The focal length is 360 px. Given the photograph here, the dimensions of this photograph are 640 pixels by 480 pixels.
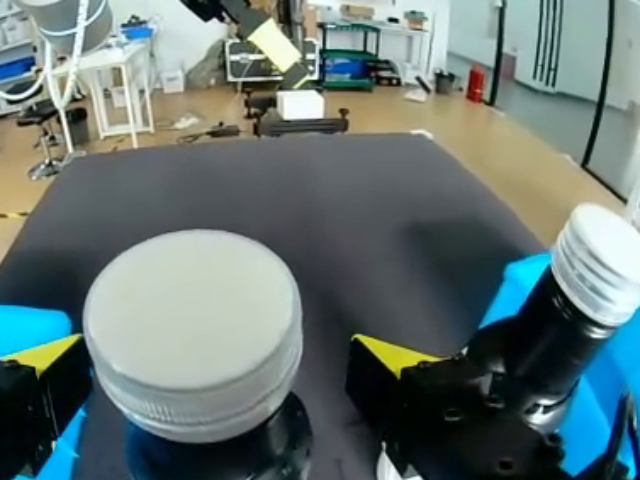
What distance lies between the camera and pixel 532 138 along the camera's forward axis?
312.0 cm

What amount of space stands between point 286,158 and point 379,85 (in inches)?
152.23

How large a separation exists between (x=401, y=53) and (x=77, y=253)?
4.715 m

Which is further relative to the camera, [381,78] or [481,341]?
[381,78]

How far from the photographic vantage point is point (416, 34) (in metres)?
4.002

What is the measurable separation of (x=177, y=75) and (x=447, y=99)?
307.1 centimetres

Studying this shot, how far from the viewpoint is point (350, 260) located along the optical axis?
1.225 ft

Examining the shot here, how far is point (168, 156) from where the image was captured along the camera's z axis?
0.524 metres

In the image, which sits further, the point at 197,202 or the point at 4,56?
the point at 4,56

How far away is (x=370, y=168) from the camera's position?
1.778 feet

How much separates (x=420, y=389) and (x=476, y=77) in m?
4.594

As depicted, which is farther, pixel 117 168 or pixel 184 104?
pixel 184 104

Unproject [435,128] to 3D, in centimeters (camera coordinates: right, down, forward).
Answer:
(106.7, -95.9, 299.1)

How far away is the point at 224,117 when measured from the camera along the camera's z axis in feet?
9.138

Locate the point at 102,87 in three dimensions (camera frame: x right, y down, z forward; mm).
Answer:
(-1829, -1341, 2491)

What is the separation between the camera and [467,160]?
8.303 feet

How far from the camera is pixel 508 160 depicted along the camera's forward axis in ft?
8.574

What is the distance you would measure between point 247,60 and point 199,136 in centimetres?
120.8

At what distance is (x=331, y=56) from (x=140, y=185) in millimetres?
3644

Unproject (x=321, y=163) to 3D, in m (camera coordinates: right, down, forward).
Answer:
(0.004, -0.115, 0.539)

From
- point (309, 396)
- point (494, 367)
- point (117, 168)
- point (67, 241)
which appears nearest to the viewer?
point (494, 367)

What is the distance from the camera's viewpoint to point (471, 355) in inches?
5.40

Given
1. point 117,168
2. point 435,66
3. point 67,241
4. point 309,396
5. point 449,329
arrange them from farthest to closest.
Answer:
point 435,66, point 117,168, point 67,241, point 449,329, point 309,396
